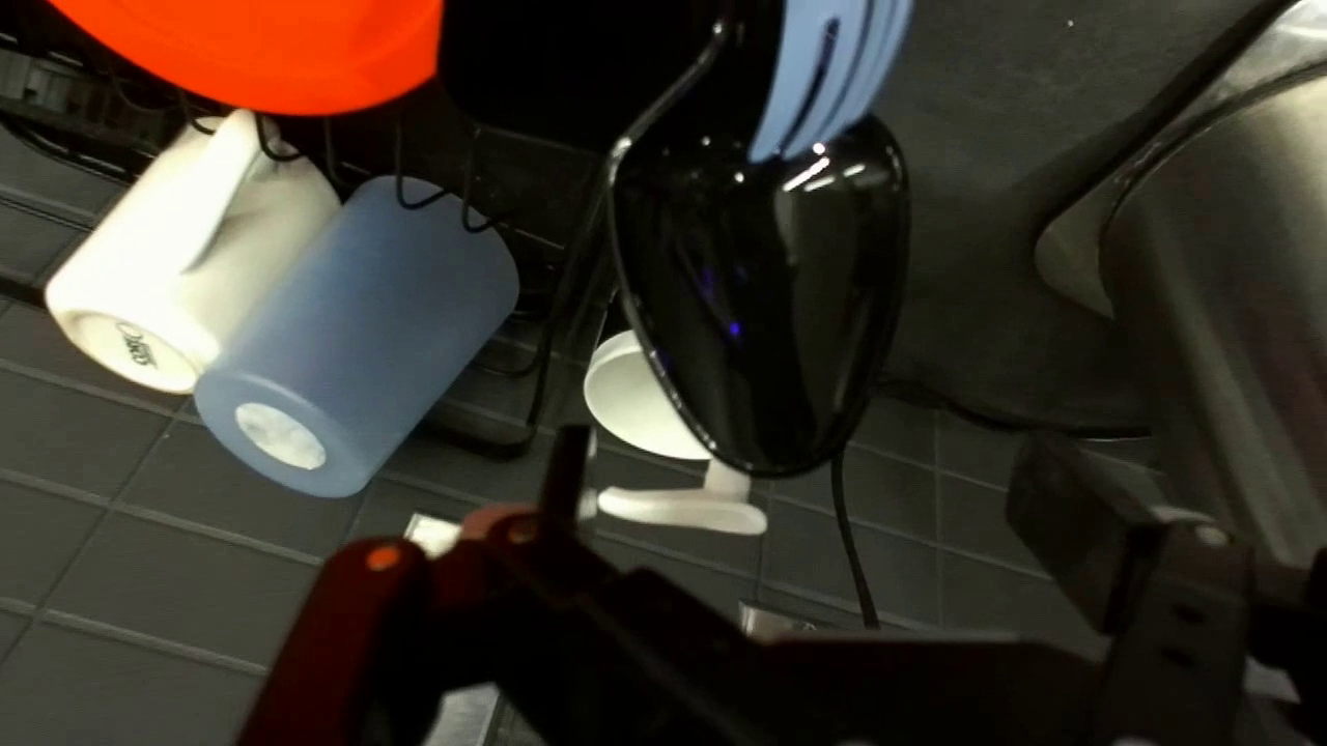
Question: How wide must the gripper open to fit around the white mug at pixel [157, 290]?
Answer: Roughly 6.8 cm.

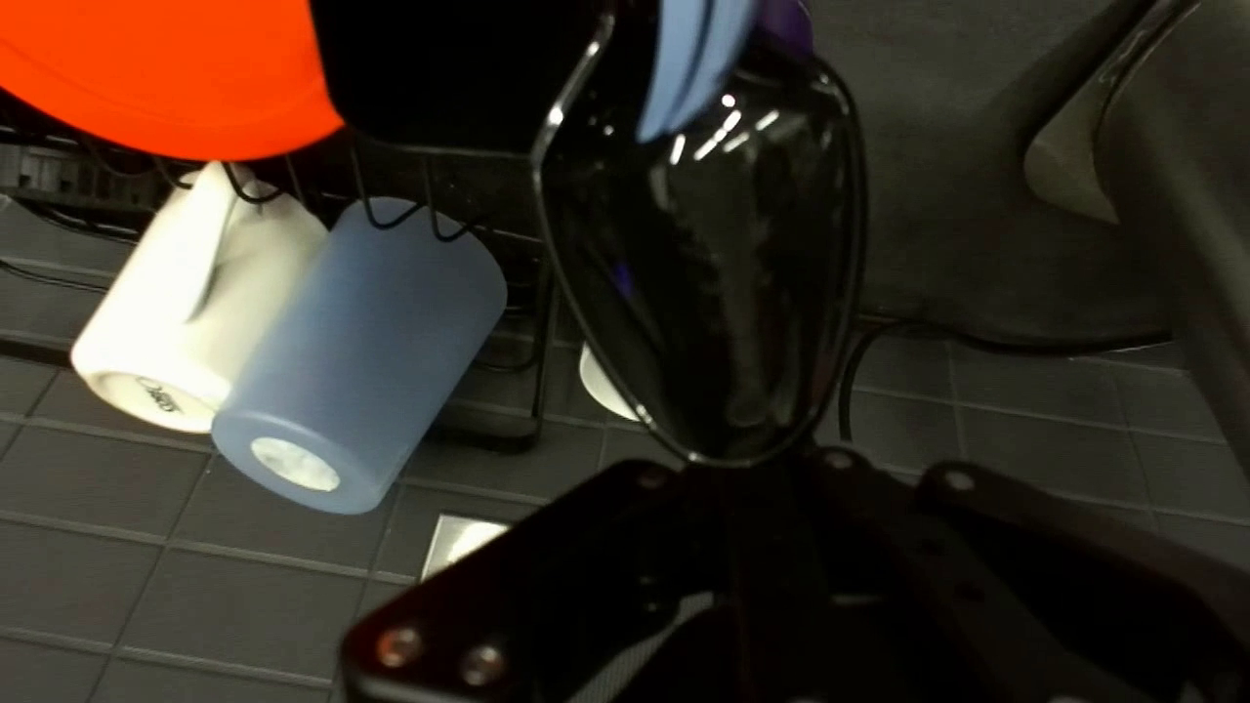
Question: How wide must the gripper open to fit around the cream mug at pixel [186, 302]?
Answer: Roughly 6.6 cm.

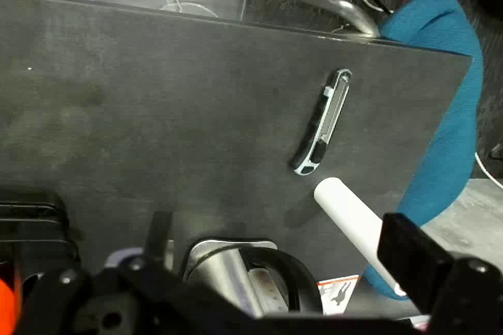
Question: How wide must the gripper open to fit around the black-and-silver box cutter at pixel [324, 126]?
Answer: Roughly 3.7 cm.

